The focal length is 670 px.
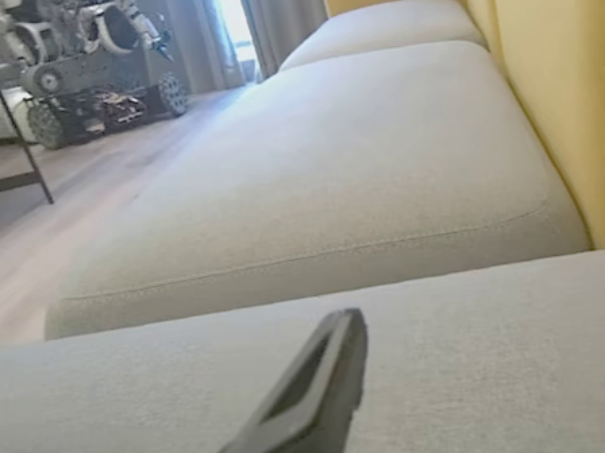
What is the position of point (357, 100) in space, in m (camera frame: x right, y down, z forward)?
(0.088, -0.201, 1.094)

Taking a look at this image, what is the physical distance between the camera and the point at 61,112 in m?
3.47

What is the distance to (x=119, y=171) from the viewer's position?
2721 millimetres

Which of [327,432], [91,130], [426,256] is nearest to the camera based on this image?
[327,432]

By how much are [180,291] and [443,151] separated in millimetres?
325

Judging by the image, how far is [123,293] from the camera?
28.15 inches

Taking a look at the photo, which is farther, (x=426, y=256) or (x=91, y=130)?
(x=91, y=130)

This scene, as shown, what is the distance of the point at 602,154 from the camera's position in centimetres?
57.1

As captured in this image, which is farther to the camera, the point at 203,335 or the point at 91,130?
the point at 91,130

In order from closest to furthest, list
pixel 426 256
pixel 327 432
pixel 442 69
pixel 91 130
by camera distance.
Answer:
pixel 327 432
pixel 426 256
pixel 442 69
pixel 91 130

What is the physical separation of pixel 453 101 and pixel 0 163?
2892mm

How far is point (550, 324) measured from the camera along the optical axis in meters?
0.35

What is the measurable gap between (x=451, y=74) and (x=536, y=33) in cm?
36.3

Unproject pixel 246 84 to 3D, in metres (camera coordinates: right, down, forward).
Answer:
(-0.287, -0.790, 4.002)

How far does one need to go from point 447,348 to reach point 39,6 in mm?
3859

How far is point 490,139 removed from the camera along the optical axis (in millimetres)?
806

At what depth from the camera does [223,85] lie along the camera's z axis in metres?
4.03

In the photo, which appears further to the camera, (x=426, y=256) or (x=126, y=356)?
(x=426, y=256)

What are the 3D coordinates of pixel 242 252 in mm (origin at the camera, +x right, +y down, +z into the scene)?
(-56, 27, 695)

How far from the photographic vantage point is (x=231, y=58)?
3.98 m

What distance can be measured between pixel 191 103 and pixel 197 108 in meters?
0.22

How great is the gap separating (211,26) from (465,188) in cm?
346.8

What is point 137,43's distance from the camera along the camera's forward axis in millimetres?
3564
